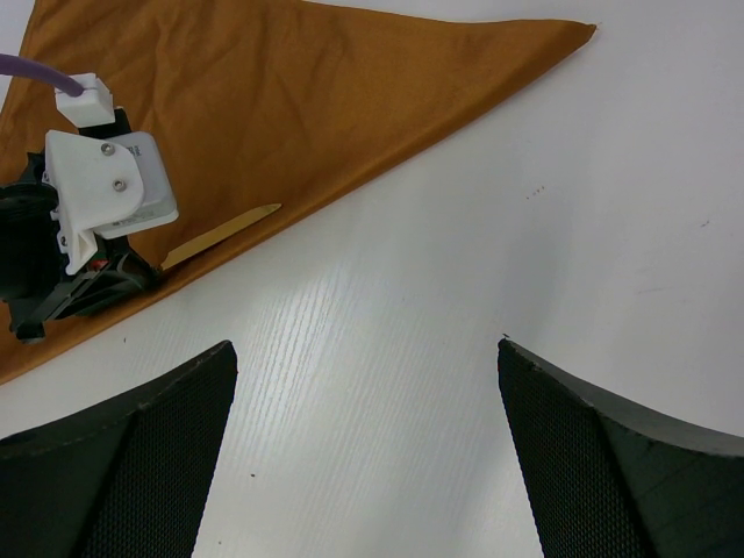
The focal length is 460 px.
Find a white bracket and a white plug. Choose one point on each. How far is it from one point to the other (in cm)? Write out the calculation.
White bracket: at (111, 185), depth ≈ 20.9 cm
White plug: at (88, 101), depth ≈ 20.5 cm
Gap in the image plane ≈ 3.8 cm
Depth gap = 20.9 - 20.5 = 0.4 cm
Total distance = √(gap in the image plane² + depth gap²) = √(3.8² + 0.4²) = 3.8 cm
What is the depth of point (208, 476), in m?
0.123
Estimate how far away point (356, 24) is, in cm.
34.7
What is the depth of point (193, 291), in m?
0.368
